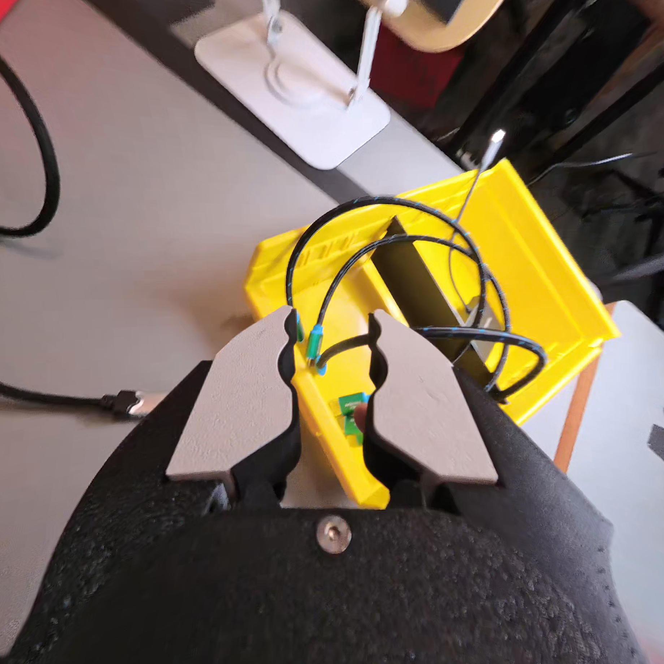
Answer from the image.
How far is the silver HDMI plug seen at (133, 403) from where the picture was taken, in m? Maybe 0.239 m.
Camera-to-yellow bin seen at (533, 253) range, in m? 0.309 m.
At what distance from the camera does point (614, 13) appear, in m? Approximately 0.900 m.
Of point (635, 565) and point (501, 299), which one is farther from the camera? Point (635, 565) lies farther out.
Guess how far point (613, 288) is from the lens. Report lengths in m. I'd estimate 1.560 m.
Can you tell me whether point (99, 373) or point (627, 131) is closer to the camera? Closer: point (99, 373)
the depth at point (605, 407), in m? The depth is 0.373 m.
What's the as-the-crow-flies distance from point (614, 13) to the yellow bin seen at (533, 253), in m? Somewhere around 1.292 m.
